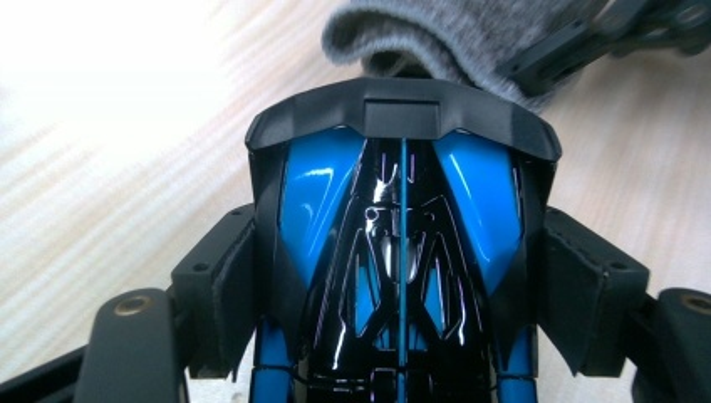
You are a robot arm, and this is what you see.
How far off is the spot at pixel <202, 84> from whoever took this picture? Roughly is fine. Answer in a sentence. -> In this image, the depth of the spot at pixel <202, 84> is roughly 18 cm.
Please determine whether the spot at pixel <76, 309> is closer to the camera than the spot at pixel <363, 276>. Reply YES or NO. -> NO
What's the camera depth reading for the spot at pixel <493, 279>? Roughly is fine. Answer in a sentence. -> The spot at pixel <493, 279> sits 8 cm from the camera.
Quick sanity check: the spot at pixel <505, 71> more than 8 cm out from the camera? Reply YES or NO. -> YES
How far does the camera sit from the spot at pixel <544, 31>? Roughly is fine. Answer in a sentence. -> The camera is separated from the spot at pixel <544, 31> by 16 cm.
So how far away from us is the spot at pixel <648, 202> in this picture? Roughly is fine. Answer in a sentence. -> The z-distance from the camera to the spot at pixel <648, 202> is 16 cm.
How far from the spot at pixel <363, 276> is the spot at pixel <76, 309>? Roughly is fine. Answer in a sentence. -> The estimated distance from the spot at pixel <363, 276> to the spot at pixel <76, 309> is 11 cm.
